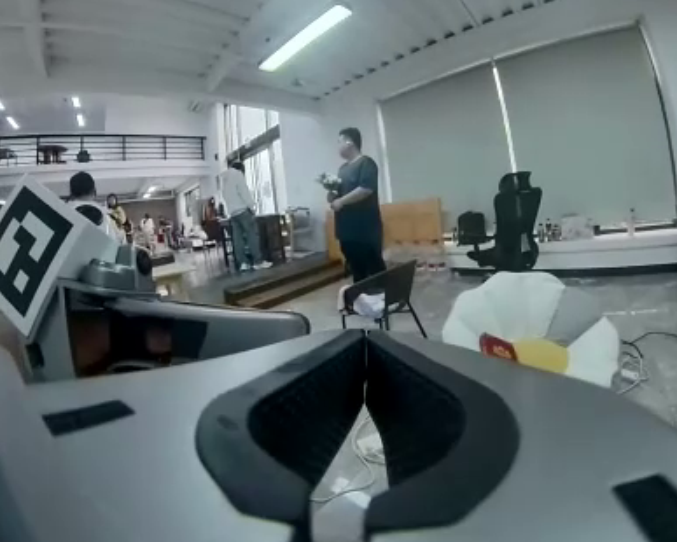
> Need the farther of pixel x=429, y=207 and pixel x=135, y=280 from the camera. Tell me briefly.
I'd go with pixel x=429, y=207.
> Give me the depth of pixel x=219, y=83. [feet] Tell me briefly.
Depth: 8.7 ft.
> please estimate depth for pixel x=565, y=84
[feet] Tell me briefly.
The camera is 5.5 ft from pixel x=565, y=84.
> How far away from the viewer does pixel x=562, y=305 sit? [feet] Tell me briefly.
3.9 ft, roughly.
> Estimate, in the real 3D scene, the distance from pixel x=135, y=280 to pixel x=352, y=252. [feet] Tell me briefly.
~6.6 ft
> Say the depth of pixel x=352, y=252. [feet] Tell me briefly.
7.0 ft, roughly.
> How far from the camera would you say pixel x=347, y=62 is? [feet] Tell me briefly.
8.7 ft or so.
